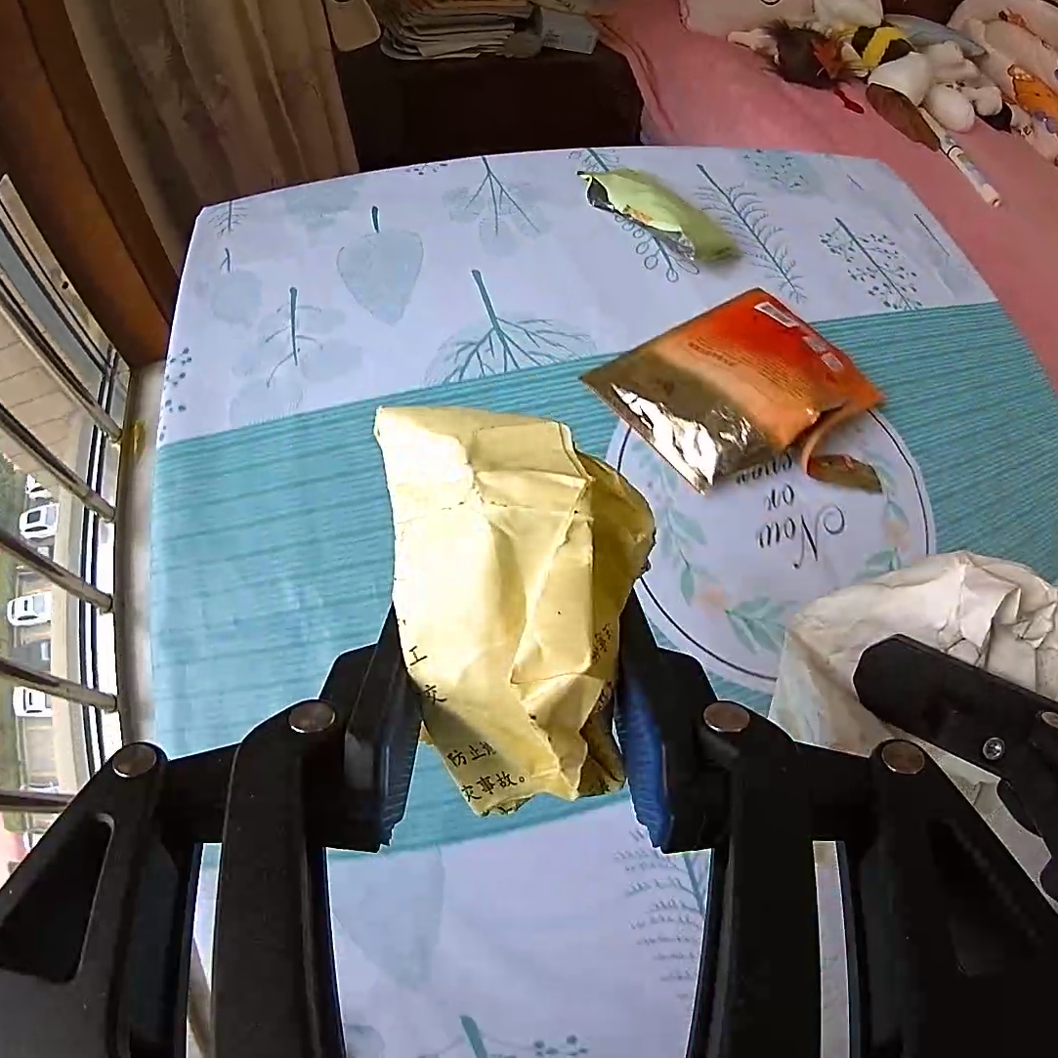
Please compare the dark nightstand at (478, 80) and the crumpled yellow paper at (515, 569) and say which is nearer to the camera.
The crumpled yellow paper.
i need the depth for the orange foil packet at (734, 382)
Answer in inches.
It's roughly 11.9 in from the lens.
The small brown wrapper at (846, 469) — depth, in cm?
It's about 30.8 cm away.
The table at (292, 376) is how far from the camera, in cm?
It's 32.8 cm away.
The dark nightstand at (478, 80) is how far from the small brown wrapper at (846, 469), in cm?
About 95.0 cm apart.
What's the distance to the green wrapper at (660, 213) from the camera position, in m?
It's 0.367 m away.
